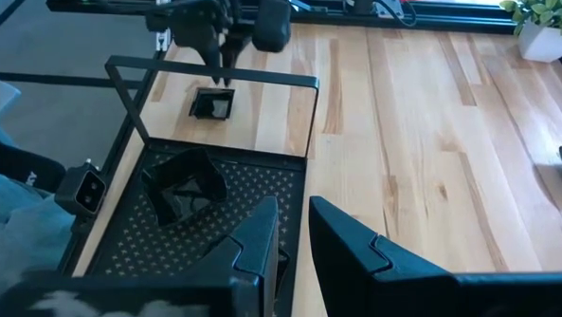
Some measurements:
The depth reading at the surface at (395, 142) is 0.46 m.
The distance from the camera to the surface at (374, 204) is 0.40 m.
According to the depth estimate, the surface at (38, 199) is 0.65 m from the camera.
